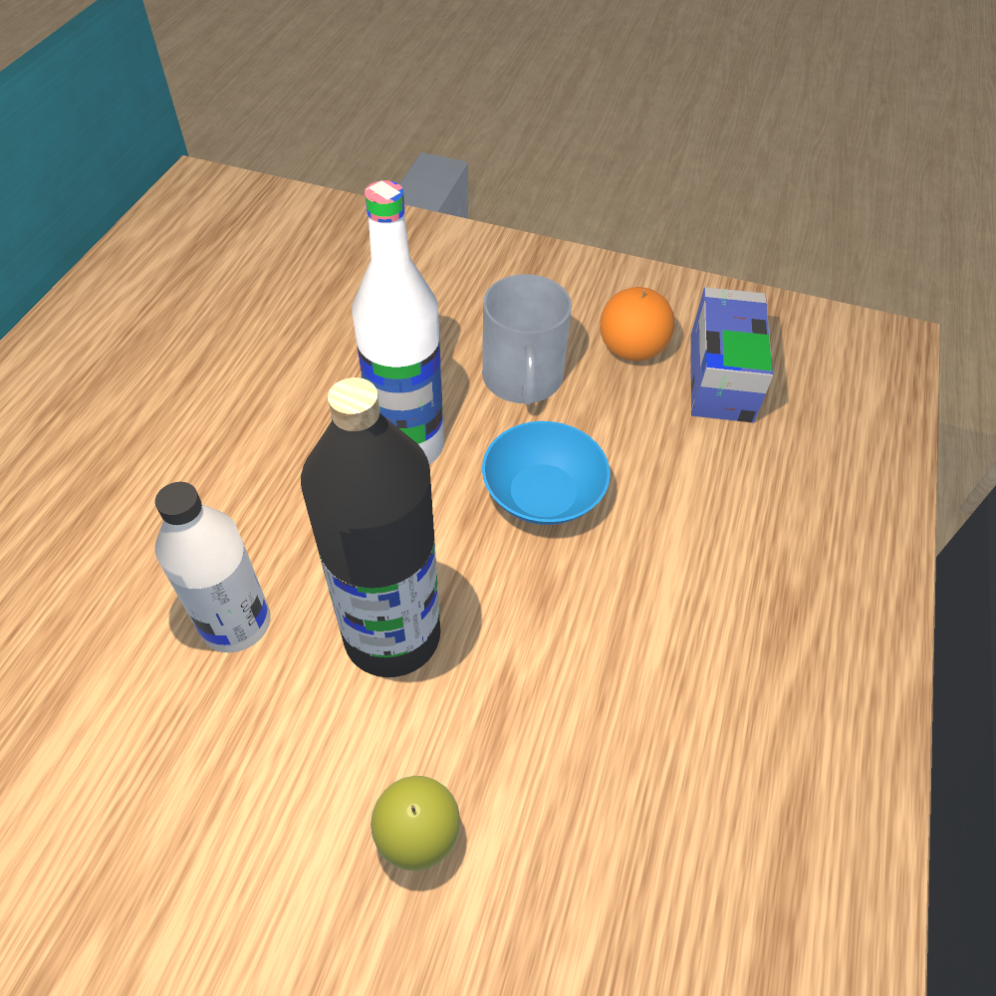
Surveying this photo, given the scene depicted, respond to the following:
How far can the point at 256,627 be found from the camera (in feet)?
2.430

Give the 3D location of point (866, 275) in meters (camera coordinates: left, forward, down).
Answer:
(-1.005, 2.305, -0.608)

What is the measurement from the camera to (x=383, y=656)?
704 mm

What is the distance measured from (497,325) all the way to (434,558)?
0.305 meters

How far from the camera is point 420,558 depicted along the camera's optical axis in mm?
614

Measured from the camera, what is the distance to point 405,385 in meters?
0.773

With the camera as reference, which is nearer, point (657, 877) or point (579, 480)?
point (657, 877)

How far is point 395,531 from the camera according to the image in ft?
1.851

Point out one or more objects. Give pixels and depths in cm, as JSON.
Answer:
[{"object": "box", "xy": [730, 355], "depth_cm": 88.0}]

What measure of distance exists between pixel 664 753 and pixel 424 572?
0.850ft

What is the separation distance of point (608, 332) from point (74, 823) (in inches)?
27.13

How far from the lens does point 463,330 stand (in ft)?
3.280

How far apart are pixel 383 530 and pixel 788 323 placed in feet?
2.204

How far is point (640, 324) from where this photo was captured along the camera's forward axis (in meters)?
0.916

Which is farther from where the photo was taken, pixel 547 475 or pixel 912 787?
pixel 547 475

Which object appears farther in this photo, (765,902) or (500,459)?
(500,459)

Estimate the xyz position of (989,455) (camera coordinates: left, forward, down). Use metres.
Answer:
(-1.126, 1.935, -0.097)

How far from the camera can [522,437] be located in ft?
2.850
